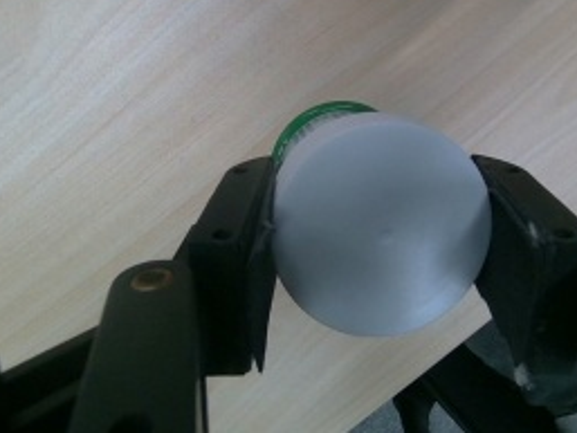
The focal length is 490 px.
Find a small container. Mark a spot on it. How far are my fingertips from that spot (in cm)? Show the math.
Where the fingertips would meet: at (367, 196), depth: about 11.4 cm
Small container: at (380, 203), depth: about 8.7 cm
Forward = object depth - fingertip depth = 8.7 - 11.4 = -2.7 cm
Right of the fingertips: about 0.0 cm
Down from the fingertips: about -0.1 cm
Straight-line distance = sqrt(forward^2 + right^2 + down^2) = sqrt((-2.7)^2 + 0.0^2 + (-0.1)^2) = 2.7 cm
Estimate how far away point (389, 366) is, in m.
0.249
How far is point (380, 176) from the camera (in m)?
0.087
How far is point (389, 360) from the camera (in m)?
0.248
